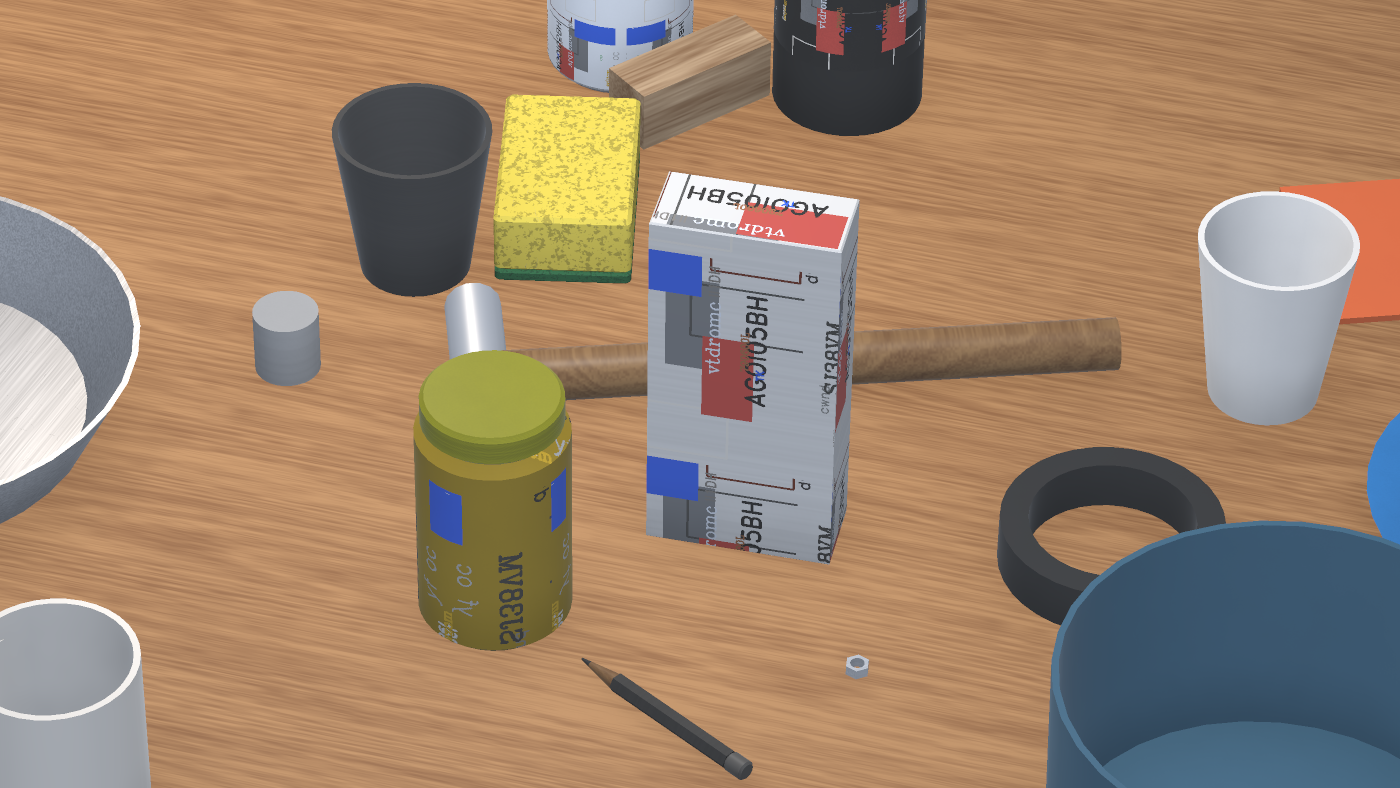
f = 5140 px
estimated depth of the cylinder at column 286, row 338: 2.40 metres.
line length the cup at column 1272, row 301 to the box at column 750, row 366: 0.25 metres.
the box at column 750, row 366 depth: 2.26 metres.
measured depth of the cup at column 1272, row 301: 2.34 metres.
